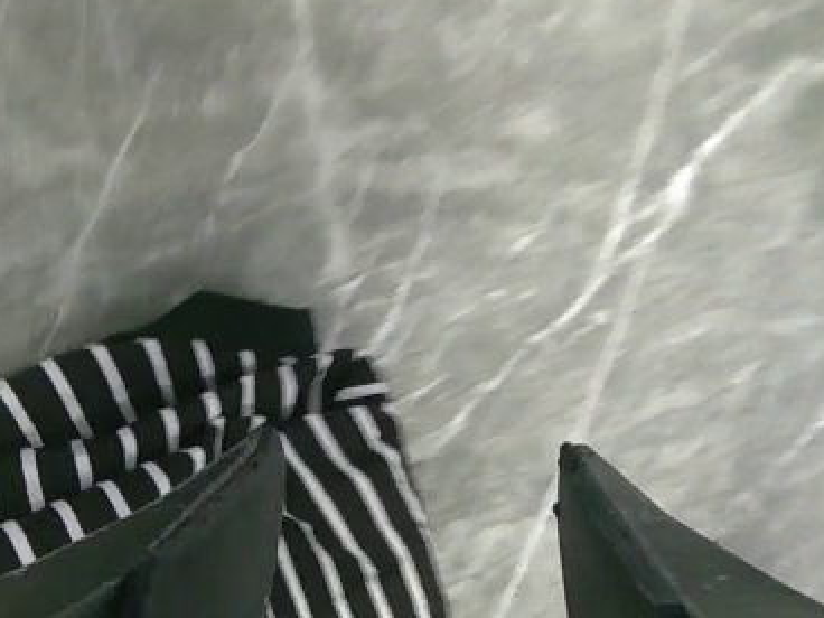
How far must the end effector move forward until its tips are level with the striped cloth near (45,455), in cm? 2.0 centimeters forward.
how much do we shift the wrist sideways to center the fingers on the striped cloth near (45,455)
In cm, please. Approximately 8.2 centimeters left.
